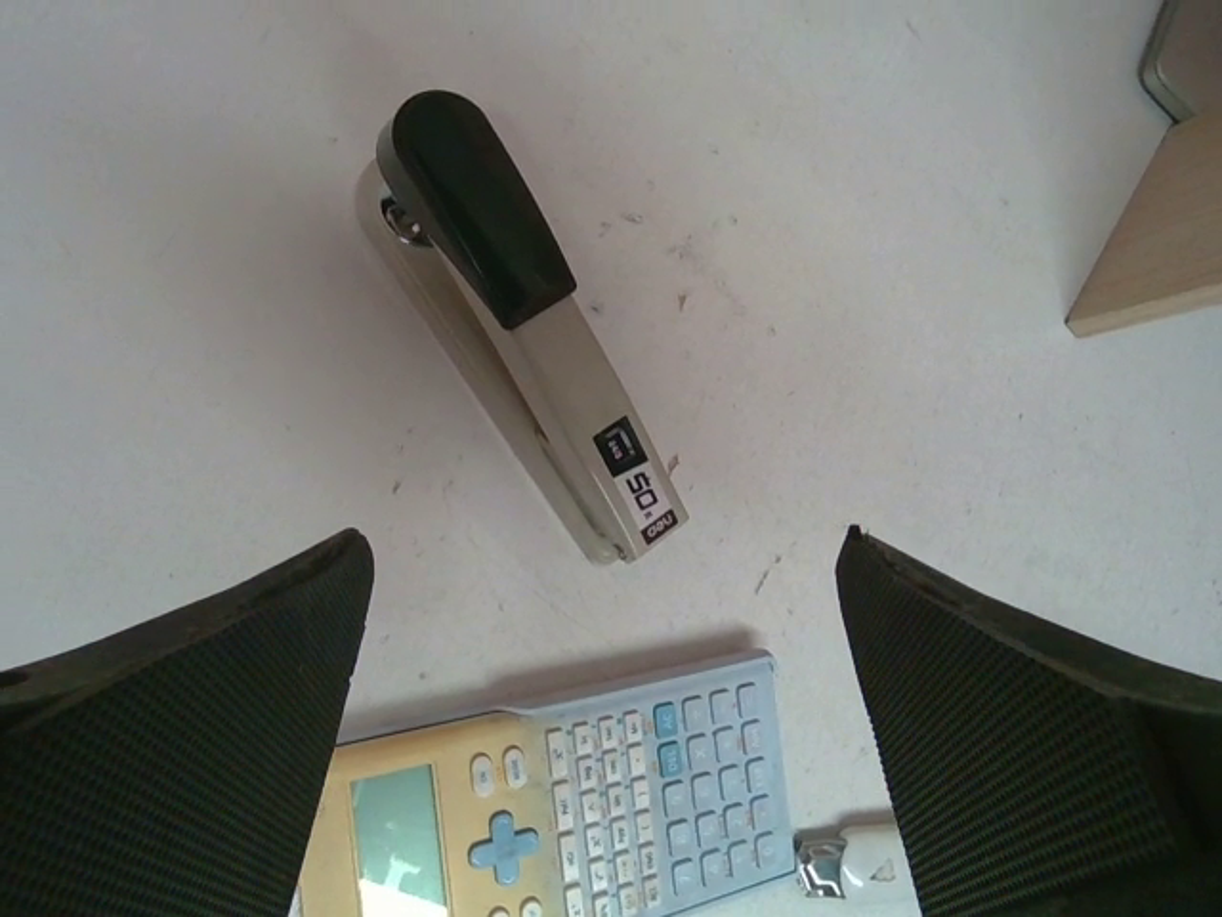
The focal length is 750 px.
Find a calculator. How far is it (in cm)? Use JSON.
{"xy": [575, 791], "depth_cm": 23.5}
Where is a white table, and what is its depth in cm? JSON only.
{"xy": [917, 287], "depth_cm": 32.5}
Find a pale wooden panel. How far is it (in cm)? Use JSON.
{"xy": [1146, 268], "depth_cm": 33.8}
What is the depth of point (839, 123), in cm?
31.7
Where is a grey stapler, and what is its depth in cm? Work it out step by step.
Pixel: (518, 344)
Endpoints: (391, 118), (653, 544)
Size in the image = sqrt((653 - 391)**2 + (544 - 118)**2) = 500 px
True size ~ 14.0 cm
Depth = focal length * true size / size in the image = 750 * 14.0 / 500 = 21.0 cm
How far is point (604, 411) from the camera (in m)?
0.22
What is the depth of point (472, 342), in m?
0.24
